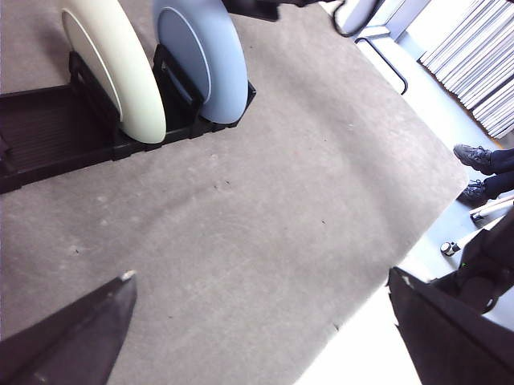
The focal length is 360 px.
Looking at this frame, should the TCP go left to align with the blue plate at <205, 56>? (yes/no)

Yes.

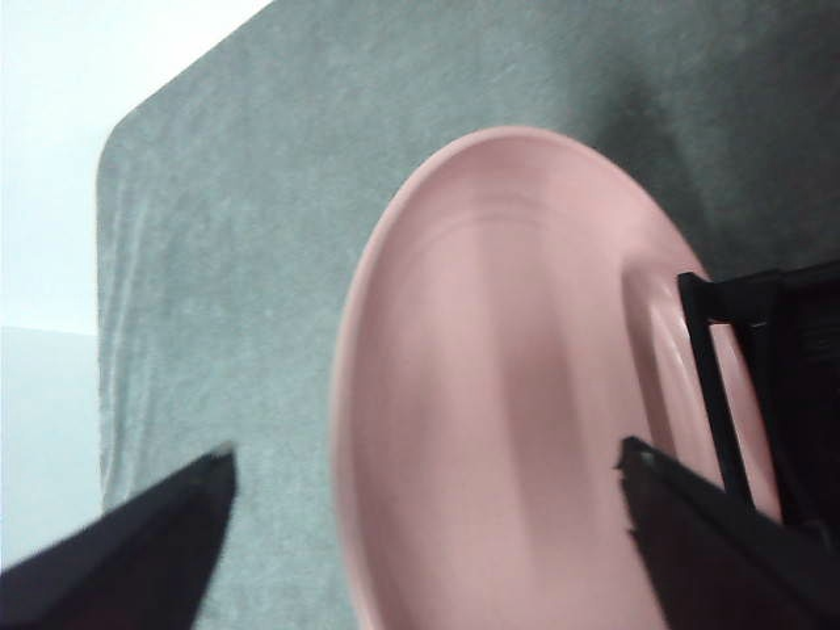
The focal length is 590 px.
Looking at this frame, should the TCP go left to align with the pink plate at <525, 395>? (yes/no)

No.

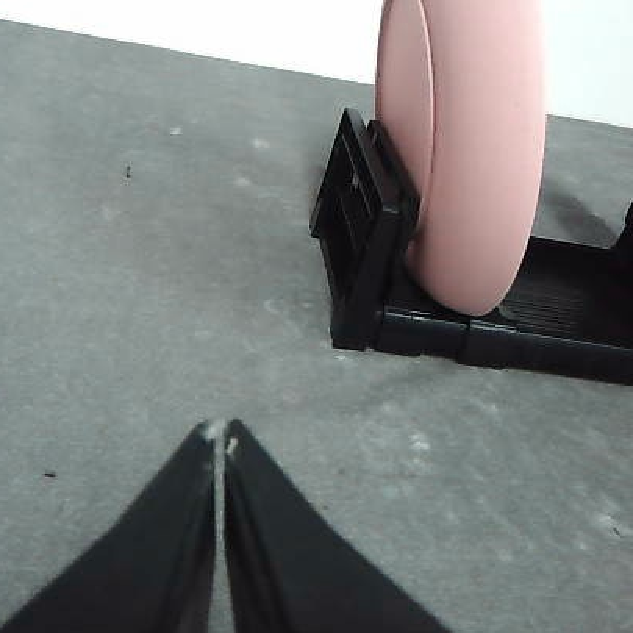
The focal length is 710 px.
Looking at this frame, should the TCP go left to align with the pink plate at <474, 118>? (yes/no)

No.

